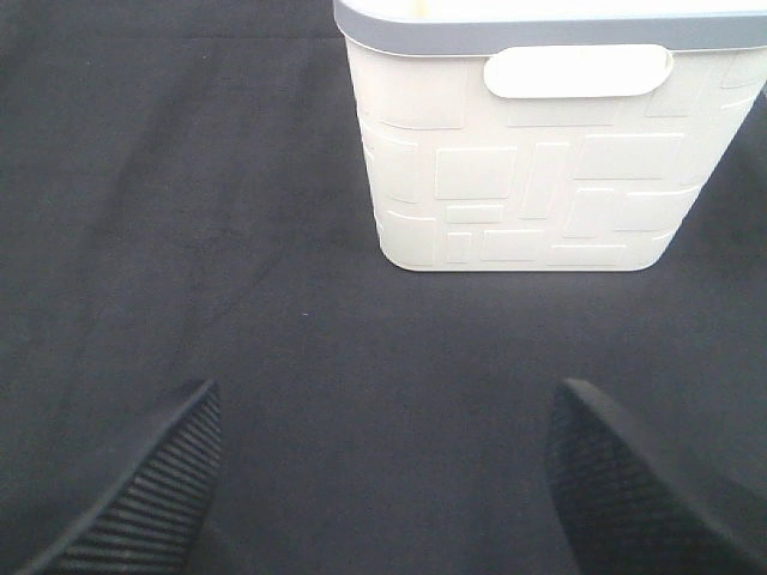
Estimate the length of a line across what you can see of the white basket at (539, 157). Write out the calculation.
True size ≈ 22.3 cm
Opposite edges: (361, 135), (734, 135)
Size in the image = 734 - 361 = 373 px
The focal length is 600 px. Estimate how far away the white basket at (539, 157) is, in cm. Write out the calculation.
Distance from the camera = focal length * true size / size in the image = 600 * 22.3 / 373 = 35.9 cm
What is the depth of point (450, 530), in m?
0.352
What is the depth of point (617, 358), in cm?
42.5
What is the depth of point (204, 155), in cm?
59.2
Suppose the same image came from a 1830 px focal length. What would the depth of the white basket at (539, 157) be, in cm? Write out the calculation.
Distance from the camera = focal length * true size / size in the image = 1830 * 22.3 / 373 = 109.4 cm
